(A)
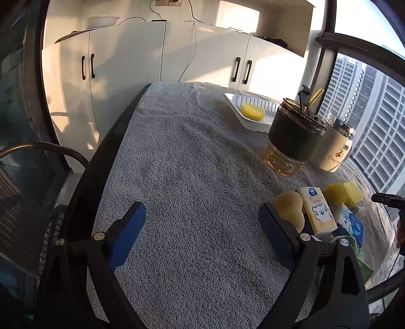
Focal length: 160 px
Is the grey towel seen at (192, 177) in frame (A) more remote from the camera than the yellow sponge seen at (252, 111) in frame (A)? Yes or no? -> No
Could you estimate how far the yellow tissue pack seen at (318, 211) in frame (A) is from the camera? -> Approx. 154 millimeters
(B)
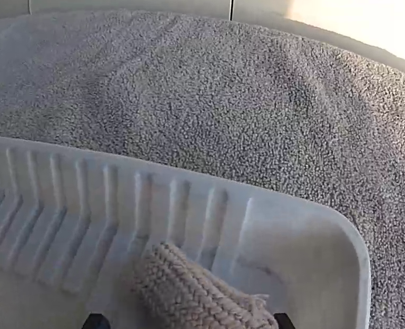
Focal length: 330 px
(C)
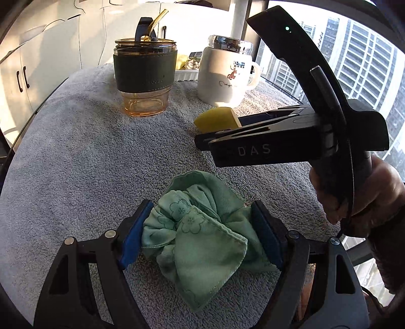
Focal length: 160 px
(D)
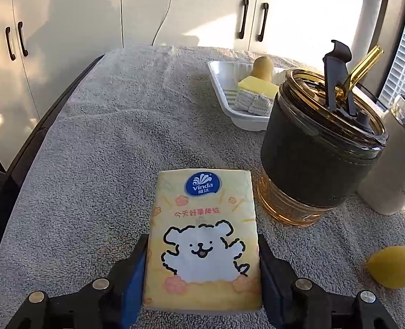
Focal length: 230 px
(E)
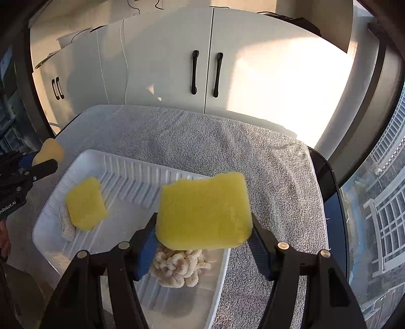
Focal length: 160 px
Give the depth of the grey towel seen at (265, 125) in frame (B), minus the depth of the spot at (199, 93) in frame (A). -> -300 millimeters
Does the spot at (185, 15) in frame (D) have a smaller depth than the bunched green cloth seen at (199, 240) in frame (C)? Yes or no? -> No
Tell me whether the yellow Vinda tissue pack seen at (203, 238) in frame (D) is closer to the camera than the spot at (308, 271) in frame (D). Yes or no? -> Yes
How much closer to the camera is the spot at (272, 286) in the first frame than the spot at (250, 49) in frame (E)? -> 162 millimeters
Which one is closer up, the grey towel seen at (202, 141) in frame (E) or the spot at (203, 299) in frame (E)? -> The spot at (203, 299) in frame (E)
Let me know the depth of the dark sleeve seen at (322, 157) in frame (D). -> Approx. 122 millimeters
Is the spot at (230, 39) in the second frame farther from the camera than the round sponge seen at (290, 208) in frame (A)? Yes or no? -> Yes
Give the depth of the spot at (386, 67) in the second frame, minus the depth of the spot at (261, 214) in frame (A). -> 154 millimeters
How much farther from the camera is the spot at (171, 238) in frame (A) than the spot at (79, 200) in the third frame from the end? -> 30 millimeters
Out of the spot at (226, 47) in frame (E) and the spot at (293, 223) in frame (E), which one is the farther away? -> The spot at (226, 47) in frame (E)
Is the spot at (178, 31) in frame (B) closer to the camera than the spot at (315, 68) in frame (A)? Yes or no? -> Yes
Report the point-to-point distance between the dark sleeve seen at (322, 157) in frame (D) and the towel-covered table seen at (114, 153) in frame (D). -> Approx. 196 millimeters
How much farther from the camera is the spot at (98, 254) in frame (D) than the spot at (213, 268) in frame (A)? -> 27 millimeters
